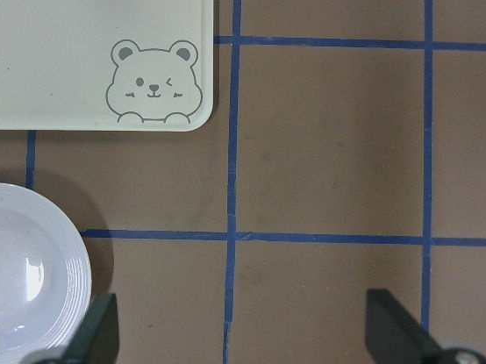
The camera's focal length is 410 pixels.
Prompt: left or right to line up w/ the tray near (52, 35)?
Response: left

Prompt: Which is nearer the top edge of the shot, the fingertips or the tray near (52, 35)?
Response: the tray near (52, 35)

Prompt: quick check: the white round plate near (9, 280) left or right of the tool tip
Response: left

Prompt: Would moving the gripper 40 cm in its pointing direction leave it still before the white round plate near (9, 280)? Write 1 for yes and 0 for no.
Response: 0

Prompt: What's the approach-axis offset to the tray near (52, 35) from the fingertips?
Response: 35.8 cm

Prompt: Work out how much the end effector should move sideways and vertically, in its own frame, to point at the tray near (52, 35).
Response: 20.4 cm to the left and 16.3 cm up

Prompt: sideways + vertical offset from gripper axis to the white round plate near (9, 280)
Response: 25.2 cm to the left and 13.0 cm down

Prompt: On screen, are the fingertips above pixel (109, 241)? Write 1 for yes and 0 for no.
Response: 0

